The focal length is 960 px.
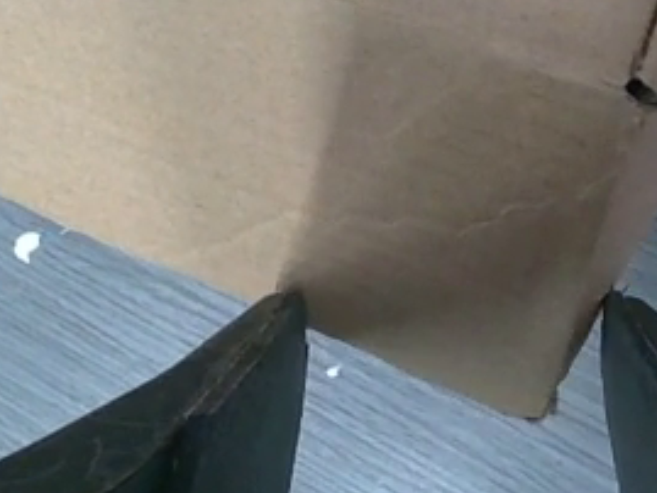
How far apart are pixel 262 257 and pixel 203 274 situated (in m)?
0.011

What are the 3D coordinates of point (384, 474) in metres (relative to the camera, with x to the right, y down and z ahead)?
(0.013, 0.050, 0.214)

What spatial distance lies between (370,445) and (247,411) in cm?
10.5

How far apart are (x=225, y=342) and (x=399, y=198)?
0.029m

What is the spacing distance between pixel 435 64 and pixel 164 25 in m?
0.038

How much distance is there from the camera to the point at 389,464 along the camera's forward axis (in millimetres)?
213

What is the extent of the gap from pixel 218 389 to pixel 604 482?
0.114 m

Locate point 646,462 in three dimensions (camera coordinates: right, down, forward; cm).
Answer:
(3.7, 2.5, 10.9)

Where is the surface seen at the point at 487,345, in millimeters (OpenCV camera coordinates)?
(23, 14, 135)

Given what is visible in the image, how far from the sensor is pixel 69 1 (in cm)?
13.4

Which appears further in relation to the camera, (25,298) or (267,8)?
(25,298)

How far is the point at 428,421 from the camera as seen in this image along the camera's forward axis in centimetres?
20.5

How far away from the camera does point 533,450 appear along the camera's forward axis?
7.73 inches

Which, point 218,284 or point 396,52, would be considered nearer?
point 396,52

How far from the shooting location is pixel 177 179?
142 millimetres

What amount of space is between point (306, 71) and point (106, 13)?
3.0 cm

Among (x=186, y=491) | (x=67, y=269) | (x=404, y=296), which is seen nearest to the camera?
(x=186, y=491)

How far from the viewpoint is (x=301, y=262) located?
0.140 metres

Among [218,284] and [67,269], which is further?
[67,269]

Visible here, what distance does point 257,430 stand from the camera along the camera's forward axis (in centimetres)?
11.7

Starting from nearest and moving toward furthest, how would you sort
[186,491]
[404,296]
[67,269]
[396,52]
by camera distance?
[186,491]
[396,52]
[404,296]
[67,269]

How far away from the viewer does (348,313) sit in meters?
0.142

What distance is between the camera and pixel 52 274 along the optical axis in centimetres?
23.4
